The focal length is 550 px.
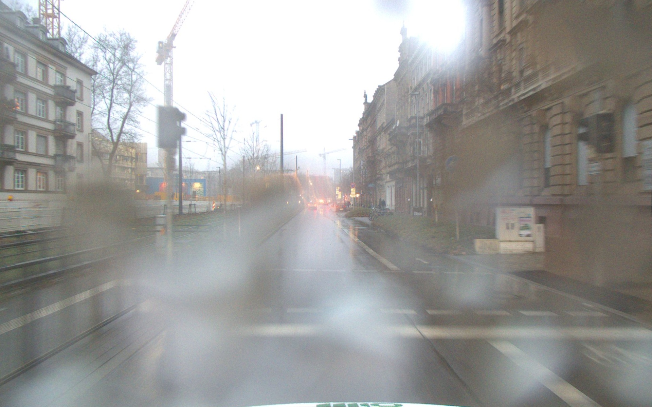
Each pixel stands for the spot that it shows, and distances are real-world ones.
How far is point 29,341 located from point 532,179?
998 inches

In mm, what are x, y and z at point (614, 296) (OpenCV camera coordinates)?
(4910, 1589, 9508)

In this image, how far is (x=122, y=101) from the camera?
63.8m

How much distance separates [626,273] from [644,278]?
2.60ft

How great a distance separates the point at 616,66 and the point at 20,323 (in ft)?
66.3

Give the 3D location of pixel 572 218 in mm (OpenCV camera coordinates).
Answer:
(9955, 723, 22663)

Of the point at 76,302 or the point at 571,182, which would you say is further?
the point at 571,182

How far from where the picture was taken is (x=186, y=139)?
10200mm

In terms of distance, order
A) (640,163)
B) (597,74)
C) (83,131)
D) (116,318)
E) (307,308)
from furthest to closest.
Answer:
(83,131)
(597,74)
(640,163)
(307,308)
(116,318)

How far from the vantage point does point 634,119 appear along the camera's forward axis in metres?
19.0

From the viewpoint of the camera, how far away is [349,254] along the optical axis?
65002 millimetres

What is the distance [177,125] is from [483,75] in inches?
475

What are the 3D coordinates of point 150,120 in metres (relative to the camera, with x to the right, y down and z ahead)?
(-3.33, -1.41, 10.13)

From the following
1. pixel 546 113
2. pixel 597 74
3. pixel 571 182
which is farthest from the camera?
pixel 546 113

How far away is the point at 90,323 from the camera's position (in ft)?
18.8

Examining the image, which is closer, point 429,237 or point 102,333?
point 102,333

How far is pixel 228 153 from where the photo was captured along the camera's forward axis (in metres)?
20.1

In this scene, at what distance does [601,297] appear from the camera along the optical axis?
9.42 m

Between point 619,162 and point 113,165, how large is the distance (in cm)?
6000

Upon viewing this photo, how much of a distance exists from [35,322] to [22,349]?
0.22 metres

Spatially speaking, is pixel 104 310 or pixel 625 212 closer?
pixel 104 310

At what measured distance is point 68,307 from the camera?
526 centimetres

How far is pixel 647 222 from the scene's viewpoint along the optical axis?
17369mm
